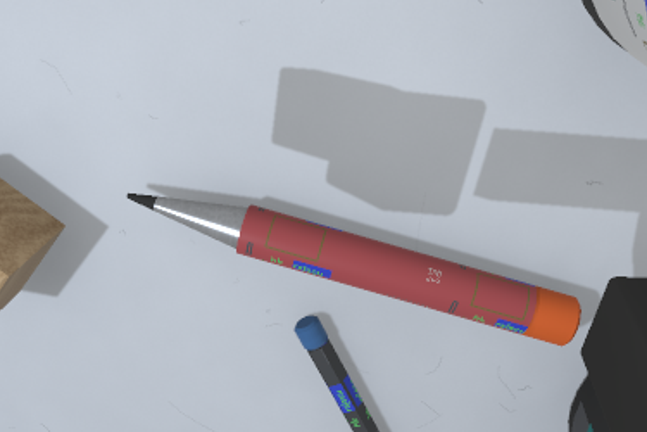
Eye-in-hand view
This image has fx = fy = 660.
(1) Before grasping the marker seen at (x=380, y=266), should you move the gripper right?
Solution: Yes
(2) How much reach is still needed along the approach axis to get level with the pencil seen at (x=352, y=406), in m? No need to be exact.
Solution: It's 0.06 m.
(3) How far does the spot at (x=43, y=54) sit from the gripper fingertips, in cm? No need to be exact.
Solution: roughly 12 cm
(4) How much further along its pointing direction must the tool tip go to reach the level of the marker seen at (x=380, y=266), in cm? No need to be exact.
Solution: 6 cm.
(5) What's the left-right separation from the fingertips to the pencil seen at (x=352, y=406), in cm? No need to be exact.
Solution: 2 cm to the right to line up with the pencil seen at (x=352, y=406).
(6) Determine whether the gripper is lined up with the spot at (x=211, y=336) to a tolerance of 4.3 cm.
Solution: No
